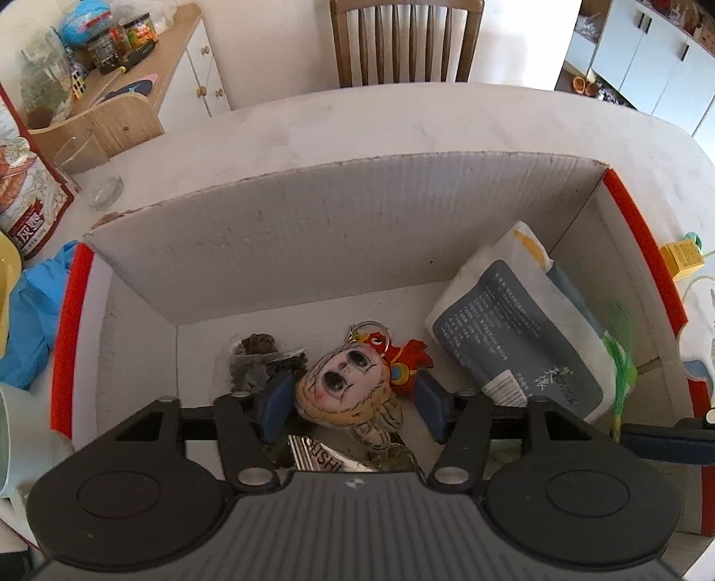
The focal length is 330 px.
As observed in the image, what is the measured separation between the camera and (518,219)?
0.170 m

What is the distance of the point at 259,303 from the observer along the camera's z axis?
21.0 cm

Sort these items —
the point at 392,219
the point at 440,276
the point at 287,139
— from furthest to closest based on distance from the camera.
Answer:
the point at 287,139 > the point at 440,276 > the point at 392,219

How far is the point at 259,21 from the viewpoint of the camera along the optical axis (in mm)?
658

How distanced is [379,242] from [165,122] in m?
0.382

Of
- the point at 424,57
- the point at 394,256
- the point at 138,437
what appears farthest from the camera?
the point at 424,57

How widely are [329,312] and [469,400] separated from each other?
0.133m

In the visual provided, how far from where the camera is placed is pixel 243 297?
201mm

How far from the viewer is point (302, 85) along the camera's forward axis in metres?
0.889

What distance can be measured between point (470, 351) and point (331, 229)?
95mm

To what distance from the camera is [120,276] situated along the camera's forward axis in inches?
6.02

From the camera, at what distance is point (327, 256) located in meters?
0.179

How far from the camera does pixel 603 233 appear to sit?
5.75 inches

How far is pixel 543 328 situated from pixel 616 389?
50 mm

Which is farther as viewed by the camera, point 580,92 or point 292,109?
point 580,92

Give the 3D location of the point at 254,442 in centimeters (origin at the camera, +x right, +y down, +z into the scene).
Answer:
(-2.4, 3.5, 7.4)

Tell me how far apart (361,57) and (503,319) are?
933 mm

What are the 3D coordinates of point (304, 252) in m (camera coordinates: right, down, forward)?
(-0.026, -0.024, 0.173)

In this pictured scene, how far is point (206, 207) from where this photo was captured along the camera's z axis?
0.436 ft

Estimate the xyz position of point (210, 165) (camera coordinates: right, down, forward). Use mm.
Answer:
(-142, -131, 291)

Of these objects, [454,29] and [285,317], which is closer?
[285,317]

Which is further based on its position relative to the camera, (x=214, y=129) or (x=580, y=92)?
(x=580, y=92)

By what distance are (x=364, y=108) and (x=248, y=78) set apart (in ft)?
2.465
